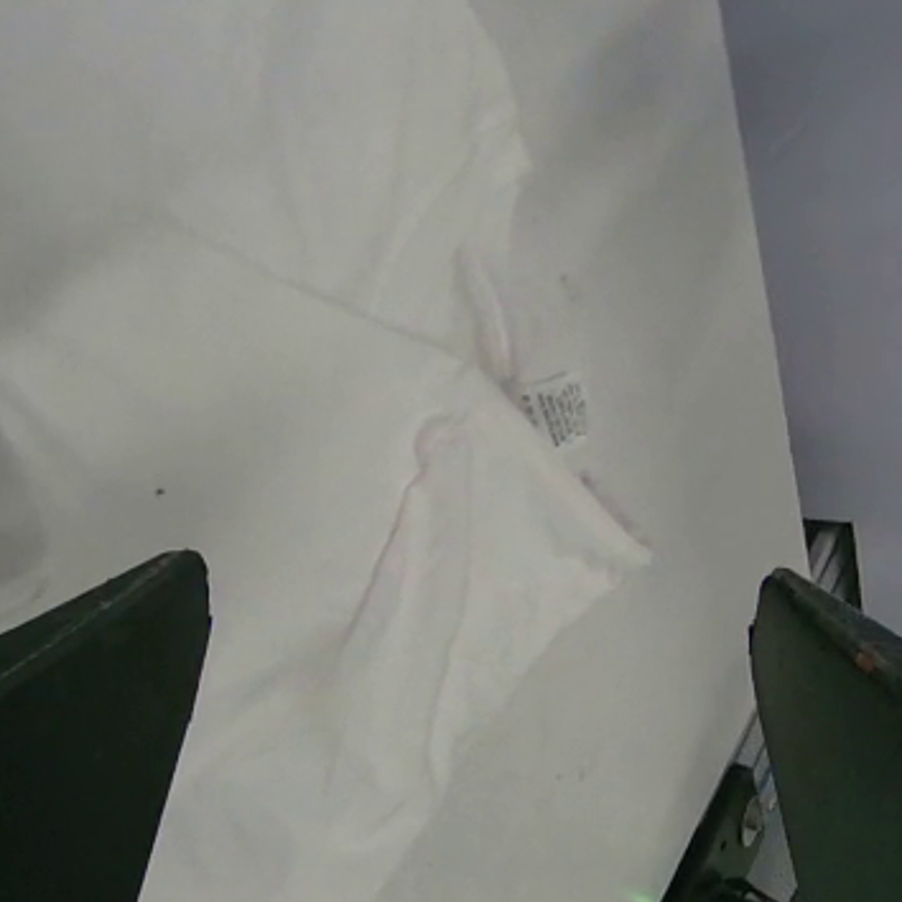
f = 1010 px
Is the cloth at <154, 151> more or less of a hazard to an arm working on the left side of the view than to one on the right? more
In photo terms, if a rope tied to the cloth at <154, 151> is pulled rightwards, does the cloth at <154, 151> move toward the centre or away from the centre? toward the centre
